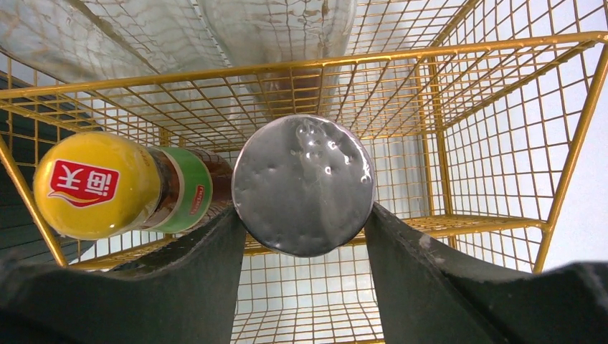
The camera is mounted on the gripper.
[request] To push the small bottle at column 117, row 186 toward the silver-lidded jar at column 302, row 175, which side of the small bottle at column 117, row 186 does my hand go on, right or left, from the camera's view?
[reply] left
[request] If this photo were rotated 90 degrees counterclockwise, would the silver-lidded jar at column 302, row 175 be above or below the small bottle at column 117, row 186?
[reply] above
